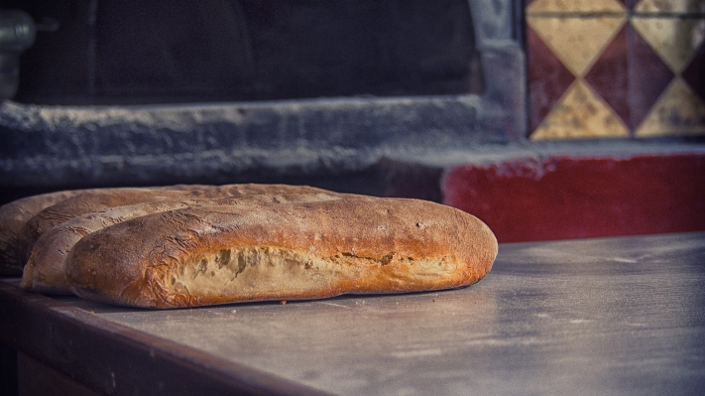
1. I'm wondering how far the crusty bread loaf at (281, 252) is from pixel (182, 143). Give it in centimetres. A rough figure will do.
47
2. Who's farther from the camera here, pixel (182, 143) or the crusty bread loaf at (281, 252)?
pixel (182, 143)
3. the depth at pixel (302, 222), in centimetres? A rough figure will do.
88
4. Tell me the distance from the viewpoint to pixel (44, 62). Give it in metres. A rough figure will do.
1.29
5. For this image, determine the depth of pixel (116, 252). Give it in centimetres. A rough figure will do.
85
